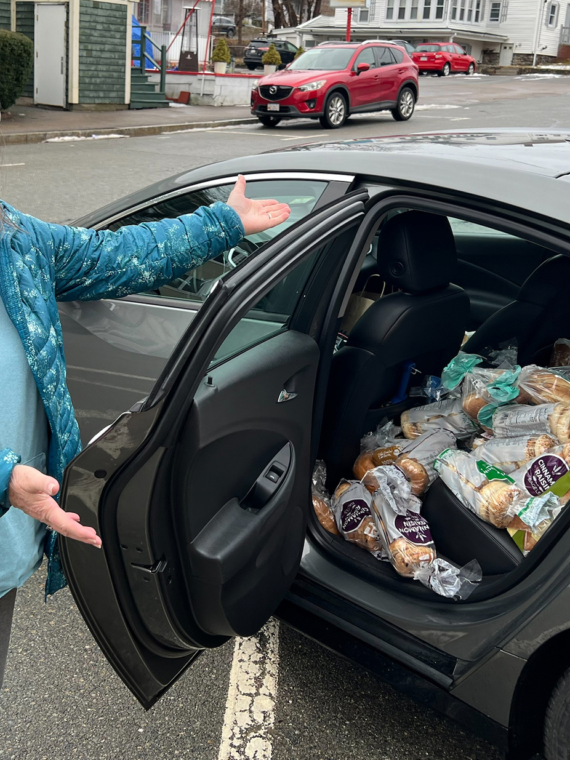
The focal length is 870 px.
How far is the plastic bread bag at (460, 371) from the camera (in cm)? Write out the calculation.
Edge pixels: (443, 387), (476, 354)
Physical size ≈ 15.8 cm
Size in pixels = √((476 - 443)² + (387 - 354)²) = 47 px
Distance = focal length · physical size / size in pixels = 870 · 15.8 / 47 = 292.5 cm
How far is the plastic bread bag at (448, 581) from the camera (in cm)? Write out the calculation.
Edge pixels: (413, 577), (481, 580)
Physical size ≈ 18.1 cm
Size in pixels = √((481 - 413)² + (580 - 577)²) = 68 px
Distance = focal length · physical size / size in pixels = 870 · 18.1 / 68 = 231.6 cm
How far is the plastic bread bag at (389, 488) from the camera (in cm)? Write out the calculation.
Edge pixels: (366, 472), (419, 513)
Physical size ≈ 20.0 cm
Size in pixels = √((419 - 366)² + (513 - 472)²) = 67 px
Distance = focal length · physical size / size in pixels = 870 · 20.0 / 67 = 259.7 cm
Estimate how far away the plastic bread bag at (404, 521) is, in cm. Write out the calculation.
Edge pixels: (377, 467), (414, 576)
Physical size ≈ 32.6 cm
Size in pixels = √((414 - 377)² + (576 - 467)²) = 115 px
Distance = focal length · physical size / size in pixels = 870 · 32.6 / 115 = 246.6 cm
